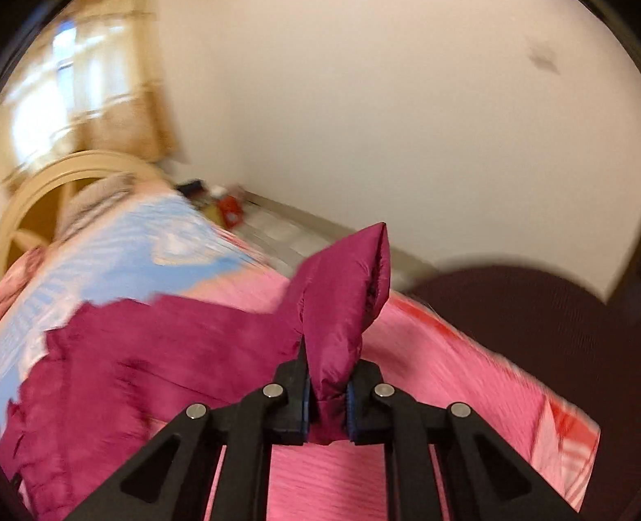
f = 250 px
Compute the depth of pixel (165, 220) in camera coordinates. Use centimetres. Tell me briefly. The distance between the lens and pixel (165, 220) is 63.7 centimetres.
Distance from pixel (149, 146) to pixel (418, 327) (centimetres)? Tell me briefly. As the crow flies, pixel (418, 327) to pixel (149, 146) is 185.8 centimetres.
pixel (418, 327) vs pixel (149, 146), which is further away
Tell me briefly. Of pixel (418, 327) and pixel (149, 146), the more distant from the viewpoint is pixel (149, 146).
is pixel (535, 277) further away than 15 centimetres from cam
Yes or no? Yes.
